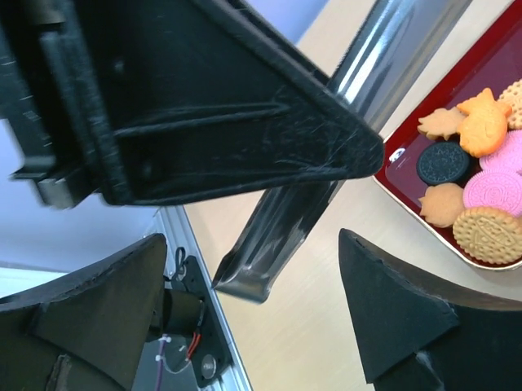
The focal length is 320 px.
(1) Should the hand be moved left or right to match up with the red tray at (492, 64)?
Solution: right
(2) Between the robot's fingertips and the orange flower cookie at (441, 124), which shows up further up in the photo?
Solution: the orange flower cookie at (441, 124)
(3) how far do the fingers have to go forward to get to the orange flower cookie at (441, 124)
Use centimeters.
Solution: 16.2 centimeters
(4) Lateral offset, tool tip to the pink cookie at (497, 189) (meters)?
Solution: 0.185 meters to the right
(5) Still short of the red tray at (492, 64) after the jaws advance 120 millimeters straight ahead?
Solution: yep
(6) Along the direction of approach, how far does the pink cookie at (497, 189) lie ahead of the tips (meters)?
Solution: 0.079 meters
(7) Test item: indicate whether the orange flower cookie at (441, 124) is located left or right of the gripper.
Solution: right
